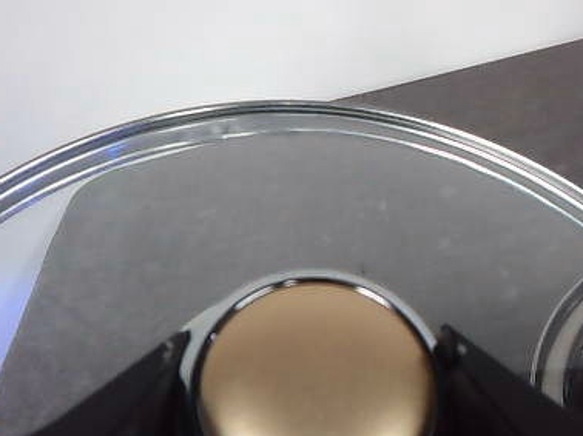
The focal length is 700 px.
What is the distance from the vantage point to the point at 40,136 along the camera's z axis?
2.723ft

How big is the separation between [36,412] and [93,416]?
0.586m

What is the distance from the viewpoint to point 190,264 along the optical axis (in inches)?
27.01

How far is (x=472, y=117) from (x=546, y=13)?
14.7 centimetres

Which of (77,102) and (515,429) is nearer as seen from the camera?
(515,429)

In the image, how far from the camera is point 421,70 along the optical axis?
806 millimetres

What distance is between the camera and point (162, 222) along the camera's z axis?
0.699m

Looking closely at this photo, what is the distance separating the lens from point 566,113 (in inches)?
27.89

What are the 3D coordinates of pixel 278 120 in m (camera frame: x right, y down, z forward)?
(-0.004, -0.029, 0.208)

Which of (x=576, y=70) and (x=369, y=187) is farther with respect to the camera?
(x=576, y=70)

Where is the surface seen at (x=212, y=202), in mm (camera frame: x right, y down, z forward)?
(-78, -15, 688)

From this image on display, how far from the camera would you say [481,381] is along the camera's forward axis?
105mm

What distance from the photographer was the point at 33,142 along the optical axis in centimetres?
83.4

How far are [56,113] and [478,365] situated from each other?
2.545ft

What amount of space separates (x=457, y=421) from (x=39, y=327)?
665 millimetres

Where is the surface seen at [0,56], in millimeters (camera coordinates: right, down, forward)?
(-312, -174, 765)

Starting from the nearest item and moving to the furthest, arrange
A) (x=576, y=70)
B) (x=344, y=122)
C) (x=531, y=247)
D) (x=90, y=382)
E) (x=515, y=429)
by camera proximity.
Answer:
(x=515, y=429)
(x=344, y=122)
(x=531, y=247)
(x=90, y=382)
(x=576, y=70)

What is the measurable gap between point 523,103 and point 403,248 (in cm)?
25.7

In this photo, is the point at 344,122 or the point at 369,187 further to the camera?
the point at 369,187

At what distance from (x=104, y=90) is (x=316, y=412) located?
0.750 meters

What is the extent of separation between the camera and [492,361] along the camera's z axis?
0.113 metres

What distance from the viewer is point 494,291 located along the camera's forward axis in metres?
0.526

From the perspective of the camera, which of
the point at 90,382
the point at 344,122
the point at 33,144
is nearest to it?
the point at 344,122
